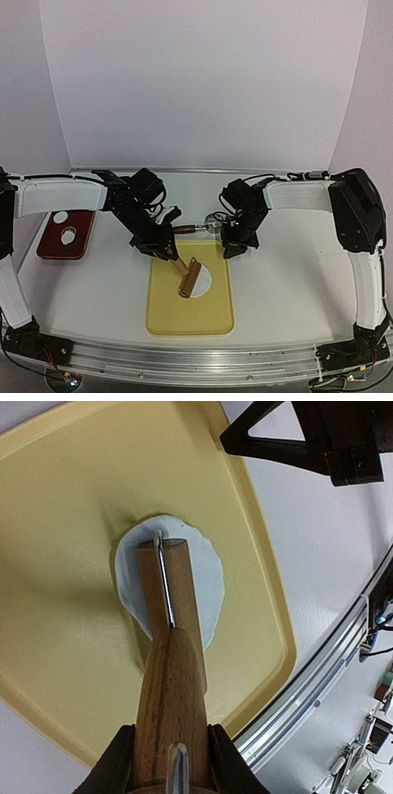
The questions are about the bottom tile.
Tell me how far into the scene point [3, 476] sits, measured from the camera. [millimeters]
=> around 111 millimeters
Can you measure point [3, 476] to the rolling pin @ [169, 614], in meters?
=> around 0.115 meters
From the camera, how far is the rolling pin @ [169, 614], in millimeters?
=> around 139 millimeters
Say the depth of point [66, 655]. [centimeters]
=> around 15.6 centimeters
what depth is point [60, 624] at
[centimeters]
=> around 15.0 centimeters
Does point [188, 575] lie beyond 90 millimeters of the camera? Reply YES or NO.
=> YES
